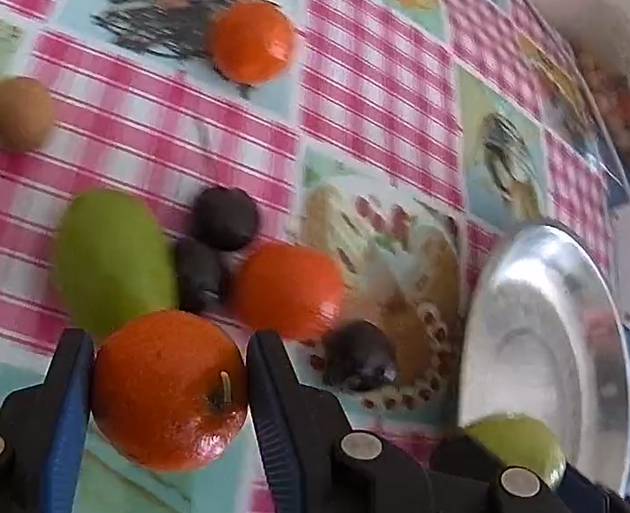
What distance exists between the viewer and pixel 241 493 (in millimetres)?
190

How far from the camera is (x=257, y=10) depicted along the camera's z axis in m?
0.21

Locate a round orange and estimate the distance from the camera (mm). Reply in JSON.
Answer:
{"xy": [171, 390], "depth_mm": 102}

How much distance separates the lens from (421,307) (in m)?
0.28

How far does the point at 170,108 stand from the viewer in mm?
210

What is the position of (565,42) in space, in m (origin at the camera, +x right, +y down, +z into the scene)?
(0.314, -0.236, 0.565)

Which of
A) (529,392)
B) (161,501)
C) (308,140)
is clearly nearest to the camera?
(161,501)

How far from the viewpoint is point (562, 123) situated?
46.2 cm

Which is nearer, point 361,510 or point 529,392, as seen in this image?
point 361,510

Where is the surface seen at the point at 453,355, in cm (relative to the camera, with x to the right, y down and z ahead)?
(7.6, 5.3, 28.3)

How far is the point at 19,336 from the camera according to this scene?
0.15 m

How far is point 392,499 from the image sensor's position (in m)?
0.07

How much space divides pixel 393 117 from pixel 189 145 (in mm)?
136

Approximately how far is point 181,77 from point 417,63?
17.6cm

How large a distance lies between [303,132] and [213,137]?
0.05 metres

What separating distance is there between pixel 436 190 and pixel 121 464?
0.22 m

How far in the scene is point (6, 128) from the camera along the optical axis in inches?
5.88

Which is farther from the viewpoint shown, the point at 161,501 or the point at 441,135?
the point at 441,135
